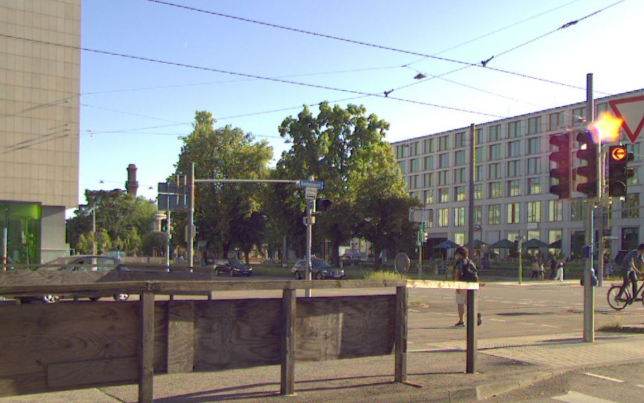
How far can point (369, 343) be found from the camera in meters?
7.12

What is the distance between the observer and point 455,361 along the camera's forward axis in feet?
28.1

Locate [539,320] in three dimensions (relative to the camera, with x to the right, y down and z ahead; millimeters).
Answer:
(4825, 2564, 15189)

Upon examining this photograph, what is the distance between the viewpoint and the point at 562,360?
9051mm

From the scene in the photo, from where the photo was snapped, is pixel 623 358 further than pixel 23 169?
No

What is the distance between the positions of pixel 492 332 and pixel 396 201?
154 ft

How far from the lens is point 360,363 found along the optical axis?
813 centimetres

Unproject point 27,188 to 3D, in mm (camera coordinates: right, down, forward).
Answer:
(-16566, -694, 37068)

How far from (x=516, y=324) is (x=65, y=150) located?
31119 millimetres

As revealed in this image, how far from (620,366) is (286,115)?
196 ft

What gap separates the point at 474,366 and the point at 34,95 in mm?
35407

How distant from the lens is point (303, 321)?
258 inches

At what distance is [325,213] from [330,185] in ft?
13.9

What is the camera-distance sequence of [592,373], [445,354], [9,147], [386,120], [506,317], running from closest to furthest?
[592,373]
[445,354]
[506,317]
[9,147]
[386,120]

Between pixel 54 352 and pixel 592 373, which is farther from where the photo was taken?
pixel 592 373

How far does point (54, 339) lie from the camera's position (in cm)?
525

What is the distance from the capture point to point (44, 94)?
124 ft

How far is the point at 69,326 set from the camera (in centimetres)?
529

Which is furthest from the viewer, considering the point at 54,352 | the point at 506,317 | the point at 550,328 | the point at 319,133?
the point at 319,133

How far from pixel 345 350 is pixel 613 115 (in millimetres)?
6990

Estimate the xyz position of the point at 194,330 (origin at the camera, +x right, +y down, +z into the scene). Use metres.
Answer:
(-1.15, 1.11, 5.92)

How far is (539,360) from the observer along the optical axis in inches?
355

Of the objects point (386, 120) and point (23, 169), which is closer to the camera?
point (23, 169)
